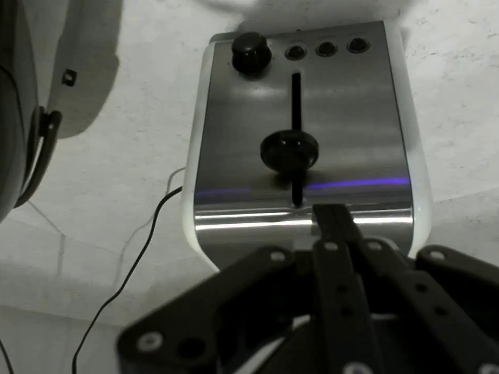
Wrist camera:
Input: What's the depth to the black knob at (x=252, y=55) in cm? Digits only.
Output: 27.0
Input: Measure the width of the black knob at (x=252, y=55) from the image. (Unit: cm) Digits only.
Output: 2.8
